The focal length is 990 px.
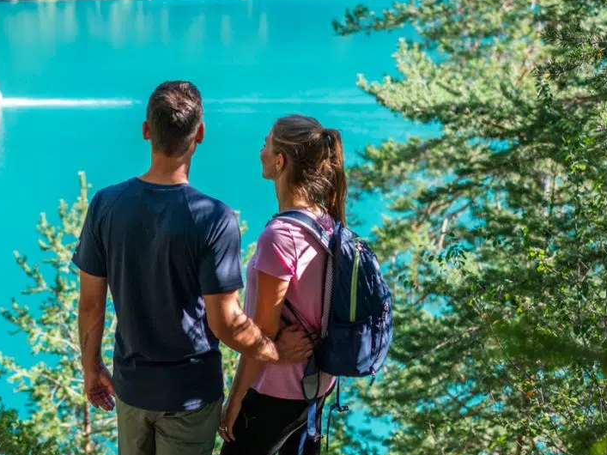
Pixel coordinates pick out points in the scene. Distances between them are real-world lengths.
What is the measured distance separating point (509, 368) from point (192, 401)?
5.32ft

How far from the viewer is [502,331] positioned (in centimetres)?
119

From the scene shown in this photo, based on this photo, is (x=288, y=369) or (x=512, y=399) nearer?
(x=288, y=369)

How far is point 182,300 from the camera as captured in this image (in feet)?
7.93

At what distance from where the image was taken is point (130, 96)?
47016 mm

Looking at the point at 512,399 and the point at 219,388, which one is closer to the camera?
the point at 219,388

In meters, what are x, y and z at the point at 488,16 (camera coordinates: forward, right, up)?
(11.23, 2.01, 2.32)

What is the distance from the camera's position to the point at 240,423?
259cm

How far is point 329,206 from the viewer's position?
8.50 feet

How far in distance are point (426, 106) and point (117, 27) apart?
6708 centimetres

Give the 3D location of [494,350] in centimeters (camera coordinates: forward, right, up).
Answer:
(152, 29, -19)

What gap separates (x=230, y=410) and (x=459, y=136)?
6665mm

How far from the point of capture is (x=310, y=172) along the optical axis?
253 cm

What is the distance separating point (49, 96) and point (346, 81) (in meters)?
14.6

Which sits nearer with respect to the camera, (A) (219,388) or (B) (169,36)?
(A) (219,388)

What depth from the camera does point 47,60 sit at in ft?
193

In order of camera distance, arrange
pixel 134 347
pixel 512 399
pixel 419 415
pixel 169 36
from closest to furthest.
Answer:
pixel 134 347, pixel 512 399, pixel 419 415, pixel 169 36

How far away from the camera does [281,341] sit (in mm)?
2511

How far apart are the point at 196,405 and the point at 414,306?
7655 millimetres

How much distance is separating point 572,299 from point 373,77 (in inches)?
1701

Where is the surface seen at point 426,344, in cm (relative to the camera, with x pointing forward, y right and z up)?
(865, 105, -102)

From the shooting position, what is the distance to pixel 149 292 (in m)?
2.41

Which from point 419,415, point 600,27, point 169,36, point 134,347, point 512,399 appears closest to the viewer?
point 134,347
